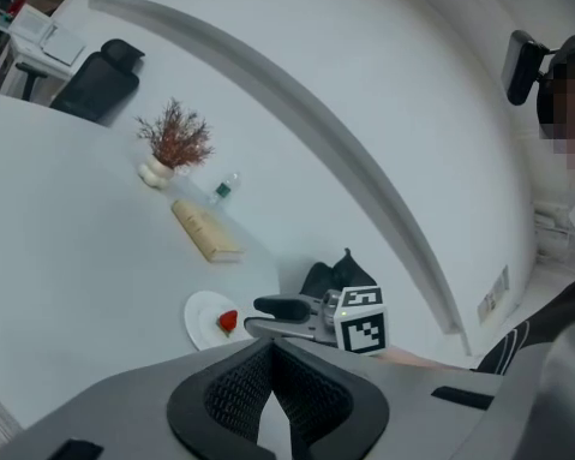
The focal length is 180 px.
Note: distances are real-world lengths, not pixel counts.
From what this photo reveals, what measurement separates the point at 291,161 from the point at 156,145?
2.130 ft

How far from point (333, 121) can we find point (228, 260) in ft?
2.653

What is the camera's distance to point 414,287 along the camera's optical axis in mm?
1144

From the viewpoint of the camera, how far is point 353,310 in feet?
0.626

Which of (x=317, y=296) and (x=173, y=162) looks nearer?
(x=173, y=162)

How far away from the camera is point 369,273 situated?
1.078 meters

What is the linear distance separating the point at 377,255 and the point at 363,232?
7.20 inches

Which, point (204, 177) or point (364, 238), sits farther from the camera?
point (364, 238)

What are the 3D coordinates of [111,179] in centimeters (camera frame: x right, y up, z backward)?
(-41.2, 13.5, -31.3)

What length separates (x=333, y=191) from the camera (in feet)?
3.227

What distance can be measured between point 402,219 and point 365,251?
29.8cm

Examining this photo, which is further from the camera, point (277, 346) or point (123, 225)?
point (123, 225)

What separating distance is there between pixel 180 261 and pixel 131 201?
19.3cm

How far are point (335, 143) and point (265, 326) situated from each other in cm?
98.4

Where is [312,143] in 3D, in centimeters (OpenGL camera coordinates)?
(13.8, 46.0, -93.4)

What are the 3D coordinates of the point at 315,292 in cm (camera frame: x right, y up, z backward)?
(12.8, -27.9, -78.6)

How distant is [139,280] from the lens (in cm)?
20.6

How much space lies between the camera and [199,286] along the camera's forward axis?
0.311 m

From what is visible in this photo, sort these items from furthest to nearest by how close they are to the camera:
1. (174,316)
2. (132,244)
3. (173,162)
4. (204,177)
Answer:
(204,177) → (173,162) → (132,244) → (174,316)

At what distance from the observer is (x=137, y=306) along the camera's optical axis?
171 millimetres

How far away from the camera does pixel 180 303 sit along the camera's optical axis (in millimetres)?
240

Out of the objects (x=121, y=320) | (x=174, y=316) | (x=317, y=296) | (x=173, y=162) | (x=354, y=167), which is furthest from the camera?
(x=354, y=167)

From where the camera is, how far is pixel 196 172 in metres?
0.888
